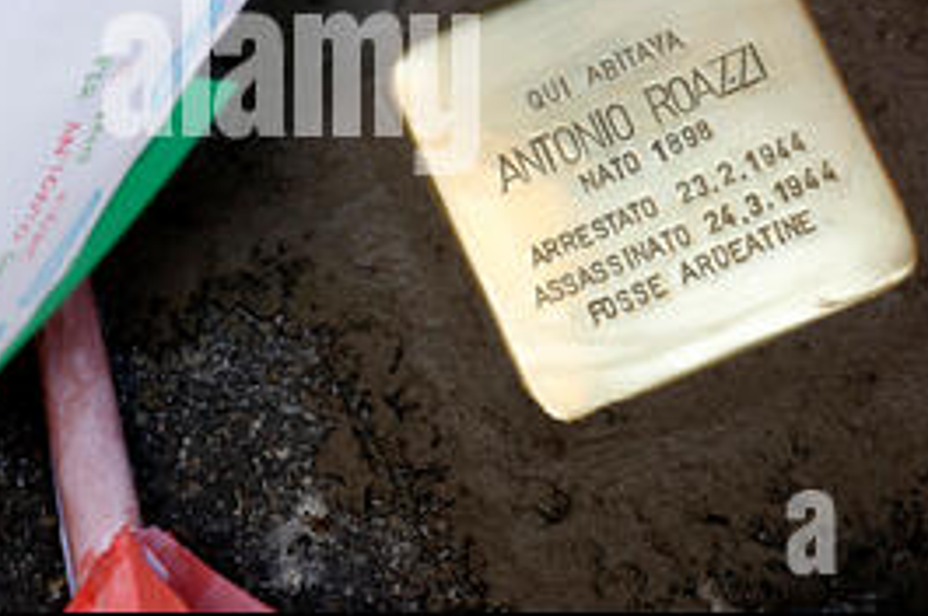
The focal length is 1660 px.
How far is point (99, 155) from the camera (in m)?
0.393
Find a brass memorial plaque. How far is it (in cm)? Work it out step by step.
Position in the image: (656, 166)
Edges: (397, 99), (908, 229)
Size in the image = √((908 - 397)² + (229 - 99)²) = 527 px
Real size ≈ 13.7 cm
Depth = focal length × real size / size in the image = 1660 × 13.7 / 527 = 43.2 cm
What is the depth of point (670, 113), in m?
0.432
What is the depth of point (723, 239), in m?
0.430
